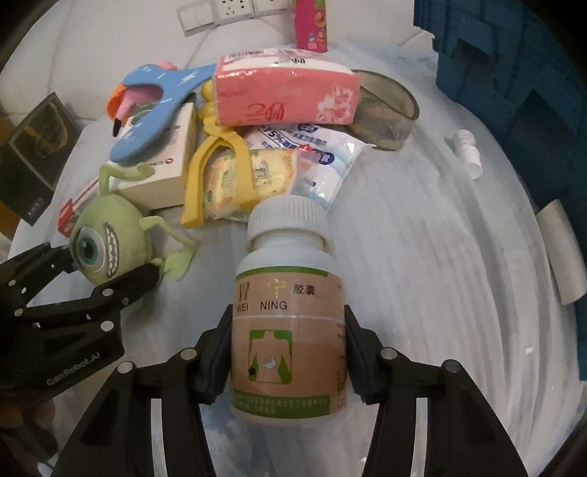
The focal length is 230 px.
Of the small white vial and the white pill bottle, the more distant from the viewpoint is the small white vial.
The span of the white pill bottle from edge to edge is 0.047 m.
Measured point to point, the white pill bottle at pixel (288, 323) and the small white vial at pixel (468, 154) are 0.214 m apart.
